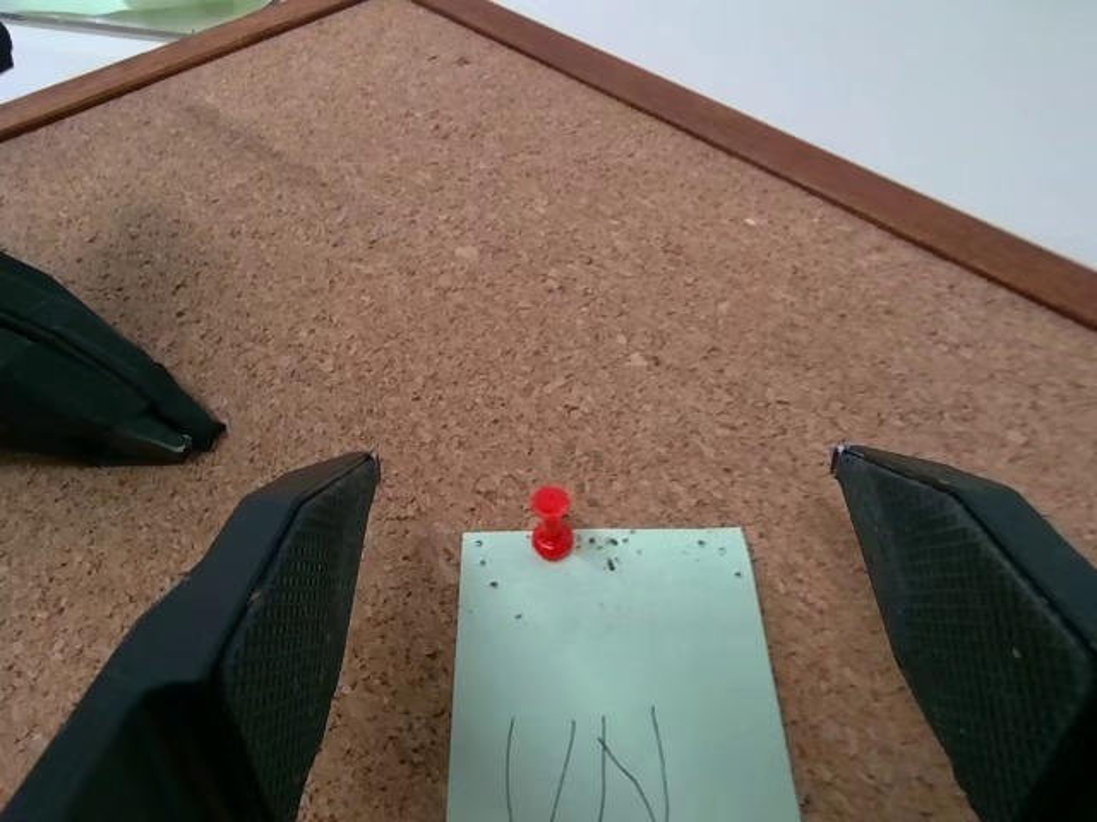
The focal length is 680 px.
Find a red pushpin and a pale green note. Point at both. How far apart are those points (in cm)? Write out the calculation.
Red pushpin: at (549, 519), depth ≈ 11.2 cm
Pale green note: at (611, 677), depth ≈ 10.5 cm
Gap in the image plane ≈ 2.6 cm
Depth gap = 11.2 - 10.5 = 0.7 cm
Straight-line distance = √(gap in the image plane² + depth gap²) = √(2.6² + 0.7²) = 2.7 cm
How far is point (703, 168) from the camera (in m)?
0.189
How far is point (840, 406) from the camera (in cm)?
13.8
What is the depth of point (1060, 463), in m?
0.129
